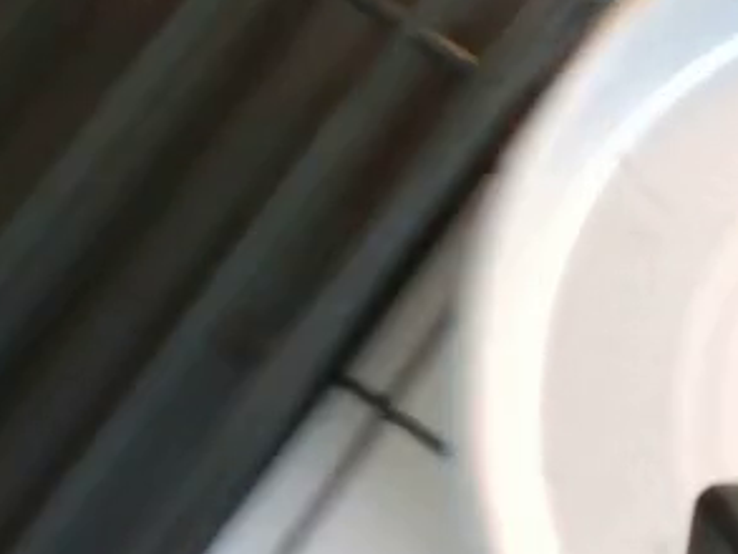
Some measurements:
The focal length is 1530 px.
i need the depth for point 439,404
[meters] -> Around 0.28 meters
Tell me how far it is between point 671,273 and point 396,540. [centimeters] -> Around 7 centimeters
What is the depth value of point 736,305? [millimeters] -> Around 293 millimeters
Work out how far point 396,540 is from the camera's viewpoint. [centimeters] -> Around 27 centimeters
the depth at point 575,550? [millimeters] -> Around 274 millimeters
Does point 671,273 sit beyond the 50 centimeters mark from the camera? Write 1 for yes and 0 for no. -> 0
